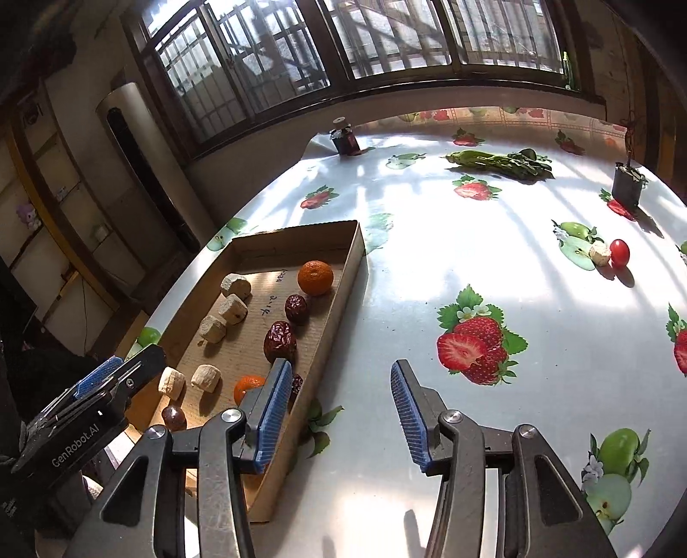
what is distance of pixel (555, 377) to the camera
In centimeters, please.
It's roughly 14 cm from the lens.
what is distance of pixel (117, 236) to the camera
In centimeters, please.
It's roughly 133 cm from the lens.
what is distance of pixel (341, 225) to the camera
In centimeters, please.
It's roughly 29 cm from the lens.
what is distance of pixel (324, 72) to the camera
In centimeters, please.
It's roughly 104 cm from the lens.
